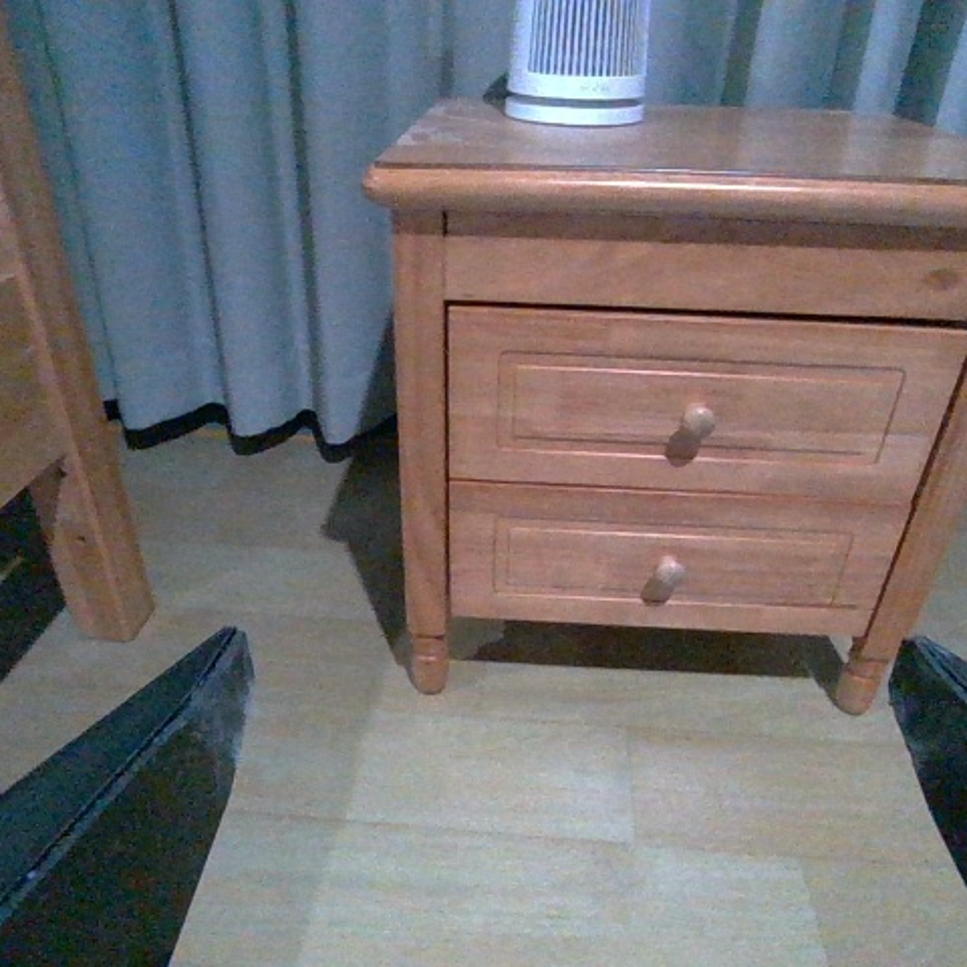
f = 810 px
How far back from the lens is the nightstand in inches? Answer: About 21.6 in
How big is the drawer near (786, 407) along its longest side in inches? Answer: About 13.6 in
